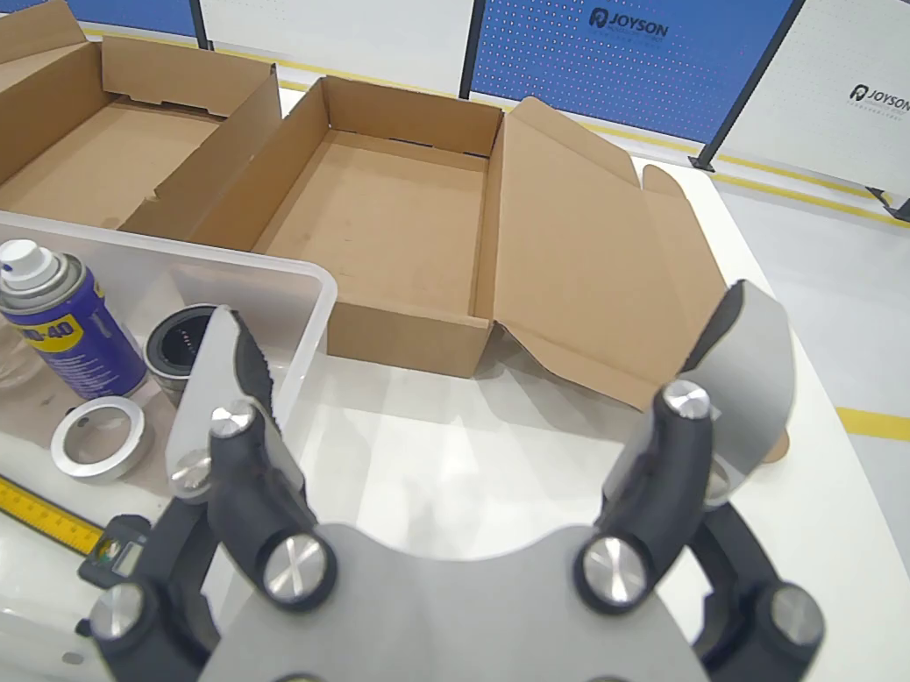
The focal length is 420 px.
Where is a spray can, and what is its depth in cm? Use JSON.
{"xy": [49, 294], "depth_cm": 19.4}
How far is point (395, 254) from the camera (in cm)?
38.8
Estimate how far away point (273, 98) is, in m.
0.470
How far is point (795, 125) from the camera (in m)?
2.230
